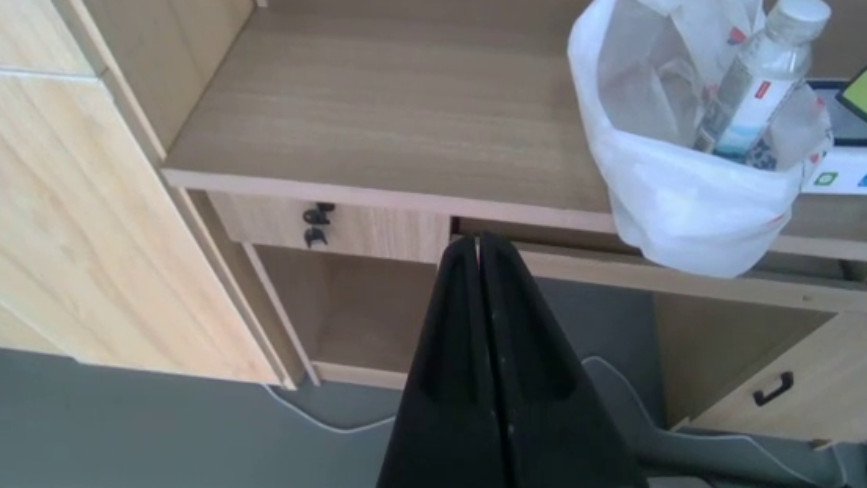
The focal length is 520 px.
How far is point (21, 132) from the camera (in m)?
0.517
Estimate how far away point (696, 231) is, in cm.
45.7
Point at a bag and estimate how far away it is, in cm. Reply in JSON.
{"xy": [700, 207], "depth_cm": 44.5}
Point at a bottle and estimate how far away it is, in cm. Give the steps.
Location: (773, 60)
Edges: (734, 61), (790, 93)
Size in the image = √((790 - 734)² + (93 - 61)²) = 64 px
Physical size ≈ 5.2 cm
Depth = focal length · physical size / size in the image = 520 · 5.2 / 64 = 42.2 cm
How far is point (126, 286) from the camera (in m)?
0.759
